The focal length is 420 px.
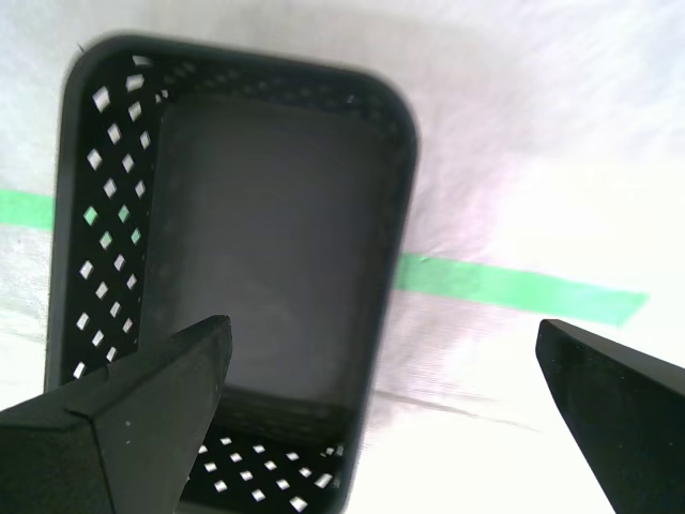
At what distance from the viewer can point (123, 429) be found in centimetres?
6.4

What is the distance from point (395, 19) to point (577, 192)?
12.0 cm

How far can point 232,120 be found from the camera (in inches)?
8.13

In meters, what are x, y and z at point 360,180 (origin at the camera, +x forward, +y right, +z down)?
(0.206, 0.005, -0.039)

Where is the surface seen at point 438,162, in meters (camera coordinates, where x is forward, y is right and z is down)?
(0.203, 0.044, -0.048)

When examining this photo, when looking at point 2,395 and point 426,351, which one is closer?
point 426,351

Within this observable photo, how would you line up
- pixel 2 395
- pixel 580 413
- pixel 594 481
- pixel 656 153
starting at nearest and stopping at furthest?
1. pixel 580 413
2. pixel 656 153
3. pixel 594 481
4. pixel 2 395

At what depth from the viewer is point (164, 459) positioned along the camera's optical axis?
2.97 inches

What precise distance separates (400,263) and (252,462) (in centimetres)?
12.8

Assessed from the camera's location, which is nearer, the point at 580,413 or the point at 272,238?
the point at 580,413

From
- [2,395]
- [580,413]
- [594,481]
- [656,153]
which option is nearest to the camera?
[580,413]

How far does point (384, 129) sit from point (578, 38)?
98mm

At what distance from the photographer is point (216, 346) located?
0.096 m

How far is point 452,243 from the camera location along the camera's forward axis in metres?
0.209

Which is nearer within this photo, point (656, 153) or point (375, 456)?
point (656, 153)

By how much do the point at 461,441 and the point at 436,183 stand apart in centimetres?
14.0

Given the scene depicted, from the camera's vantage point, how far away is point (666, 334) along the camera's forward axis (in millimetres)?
205

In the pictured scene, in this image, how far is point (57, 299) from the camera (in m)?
0.169

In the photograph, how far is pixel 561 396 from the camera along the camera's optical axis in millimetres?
96

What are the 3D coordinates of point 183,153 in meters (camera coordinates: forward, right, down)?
(0.211, -0.085, -0.055)

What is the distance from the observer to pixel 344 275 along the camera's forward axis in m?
0.214

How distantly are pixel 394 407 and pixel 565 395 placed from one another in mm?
142

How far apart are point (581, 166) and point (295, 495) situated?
20.8 centimetres
